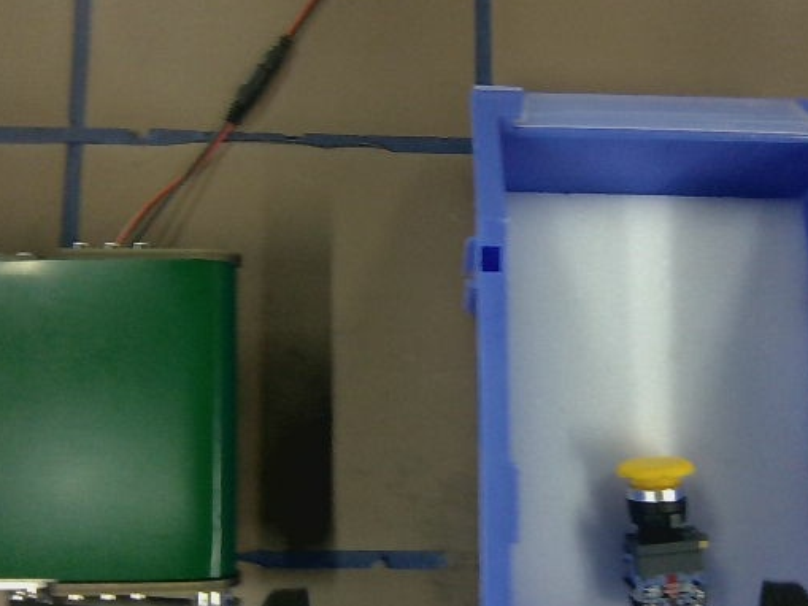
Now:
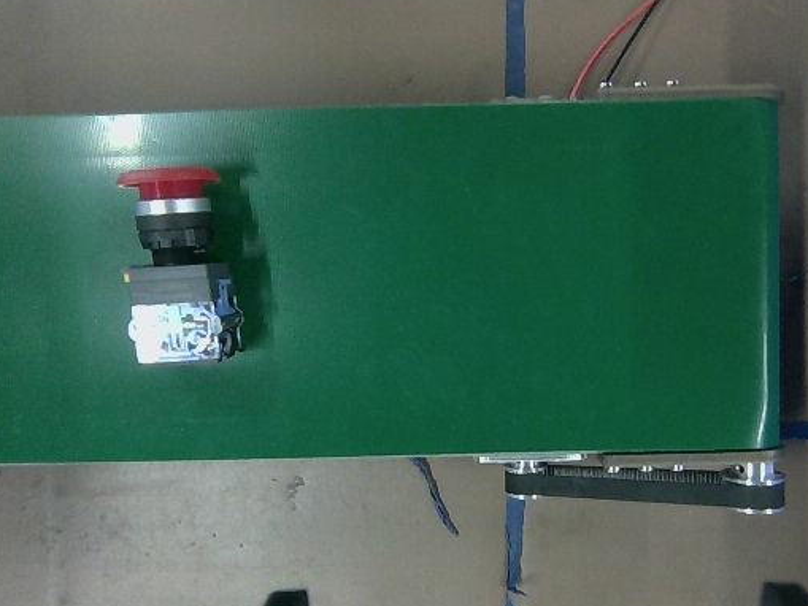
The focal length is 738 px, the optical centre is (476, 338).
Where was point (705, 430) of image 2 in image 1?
[150, 563]
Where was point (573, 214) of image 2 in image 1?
[36, 362]
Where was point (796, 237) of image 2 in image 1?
[324, 377]
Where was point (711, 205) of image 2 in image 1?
[162, 355]
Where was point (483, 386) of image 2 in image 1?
out of view
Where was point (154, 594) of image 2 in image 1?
out of view
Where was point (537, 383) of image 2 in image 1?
out of view
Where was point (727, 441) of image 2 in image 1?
[170, 574]
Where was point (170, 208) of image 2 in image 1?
out of view
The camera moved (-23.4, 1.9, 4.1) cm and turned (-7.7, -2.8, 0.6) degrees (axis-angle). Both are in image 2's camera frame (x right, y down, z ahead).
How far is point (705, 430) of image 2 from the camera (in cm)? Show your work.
Match in image 1: (150, 563)
Lens distortion: small
Without the rotation = (150, 563) rotated by (7.7, 2.8, -0.6) degrees = (203, 458)
Shift in x = 203 - 705 = -502 px
Pixels from centre = 203 - 476 = -273 px
Depth = (focal length * move right - pixels from centre * move ahead) / shift = (738 * (-23.4) - (-273) * 4.1) / (-502) = (-17269.2 - (-1119.3)) / (-502) = -16149.9 / (-502) = 32.2 cm
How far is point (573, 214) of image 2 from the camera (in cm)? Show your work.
Match in image 1: (36, 362)
Lens distortion: small
Without the rotation = (36, 362) rotated by (7.7, 2.8, -0.6) degrees = (82, 268)
Shift in x = 82 - 573 = -491 px
Pixels from centre = 82 - 476 = -394 px
Depth = (focal length * move right - pixels from centre * move ahead) / shift = (738 * (-23.4) - (-394) * 4.1) / (-491) = (-17269.2 - (-1615.4)) / (-491) = -15653.8 / (-491) = 31.9 cm
